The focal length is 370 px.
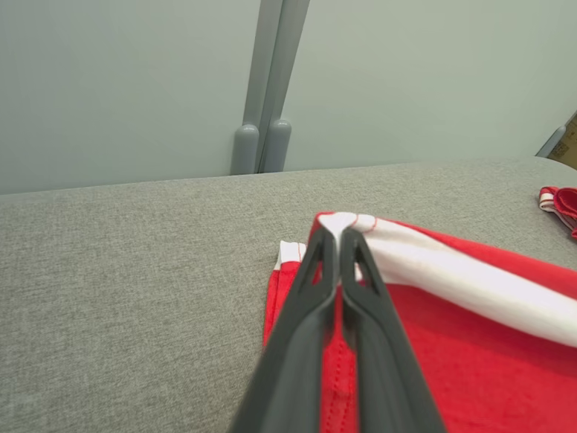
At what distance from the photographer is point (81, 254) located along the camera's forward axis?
0.19m

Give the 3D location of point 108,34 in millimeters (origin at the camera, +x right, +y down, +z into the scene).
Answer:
(-186, -189, 392)

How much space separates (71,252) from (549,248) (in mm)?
340

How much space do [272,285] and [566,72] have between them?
861 mm

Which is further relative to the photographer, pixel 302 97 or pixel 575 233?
pixel 302 97

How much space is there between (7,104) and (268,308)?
40.2 centimetres

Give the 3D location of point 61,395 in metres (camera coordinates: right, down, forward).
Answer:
(-0.087, 0.068, 0.143)

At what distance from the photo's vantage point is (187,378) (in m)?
0.16

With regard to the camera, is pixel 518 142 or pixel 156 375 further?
pixel 518 142

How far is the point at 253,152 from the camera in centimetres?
52.8

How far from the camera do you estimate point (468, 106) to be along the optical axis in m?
0.67

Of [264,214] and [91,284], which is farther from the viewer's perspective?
[264,214]

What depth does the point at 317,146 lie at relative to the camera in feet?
1.98

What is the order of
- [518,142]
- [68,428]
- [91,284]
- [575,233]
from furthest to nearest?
[518,142] → [575,233] → [91,284] → [68,428]

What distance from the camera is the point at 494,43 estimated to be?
0.58 meters

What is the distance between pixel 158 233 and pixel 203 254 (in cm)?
2.8

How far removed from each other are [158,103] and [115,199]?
27.4 centimetres

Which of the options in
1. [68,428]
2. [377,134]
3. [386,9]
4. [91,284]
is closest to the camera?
[68,428]

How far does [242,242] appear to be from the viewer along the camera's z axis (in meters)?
0.22

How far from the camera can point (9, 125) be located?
0.42 metres

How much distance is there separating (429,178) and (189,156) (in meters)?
0.34

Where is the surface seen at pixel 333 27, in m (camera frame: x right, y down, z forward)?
(0.059, -0.248, 0.471)

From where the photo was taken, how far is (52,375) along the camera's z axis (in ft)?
0.48
